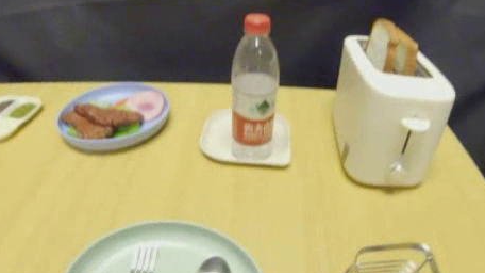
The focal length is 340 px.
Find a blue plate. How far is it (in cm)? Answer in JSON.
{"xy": [116, 93], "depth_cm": 66.2}
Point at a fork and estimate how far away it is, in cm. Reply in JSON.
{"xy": [145, 260], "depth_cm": 33.8}
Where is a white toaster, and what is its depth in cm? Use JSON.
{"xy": [390, 109], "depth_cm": 35.0}
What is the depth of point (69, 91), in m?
0.75
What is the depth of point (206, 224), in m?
0.39
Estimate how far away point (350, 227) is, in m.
0.37
